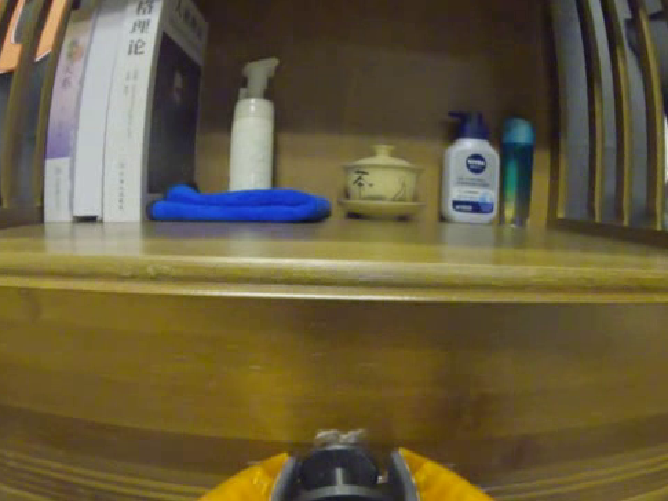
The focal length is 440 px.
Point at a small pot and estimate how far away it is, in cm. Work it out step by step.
Pixel: (376, 176)
Edges: (344, 171), (419, 174)
Span in pixels = sqrt((419 - 344)**2 + (174 - 171)**2) = 75 px
Actual span ~ 7.1 cm
Distance from the camera = focal length * actual span / span in pixels = 440 * 7.1 / 75 = 41.7 cm
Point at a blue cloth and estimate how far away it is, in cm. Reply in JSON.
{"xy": [248, 204], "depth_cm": 34.0}
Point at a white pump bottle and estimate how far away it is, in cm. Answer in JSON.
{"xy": [255, 112], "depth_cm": 41.2}
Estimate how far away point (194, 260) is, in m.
0.151
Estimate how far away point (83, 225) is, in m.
0.284
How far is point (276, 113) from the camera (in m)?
0.459
